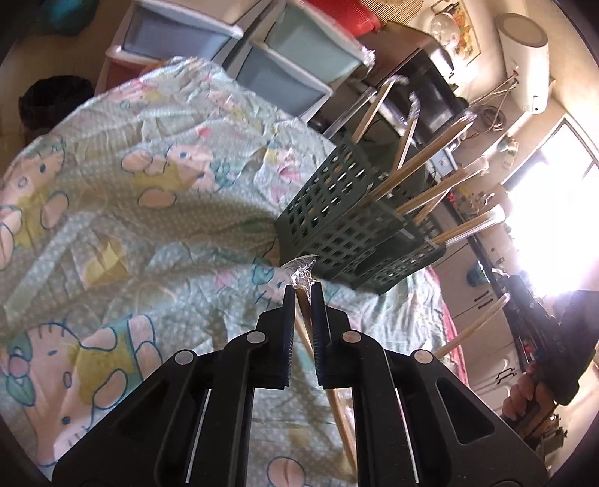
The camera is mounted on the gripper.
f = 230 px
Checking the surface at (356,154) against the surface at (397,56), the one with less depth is the surface at (356,154).
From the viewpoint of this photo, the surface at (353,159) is 17.6 centimetres away.
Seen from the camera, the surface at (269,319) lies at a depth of 9.0 centimetres.
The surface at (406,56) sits 55.5 centimetres from the camera.
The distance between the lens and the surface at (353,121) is 116.1 centimetres.
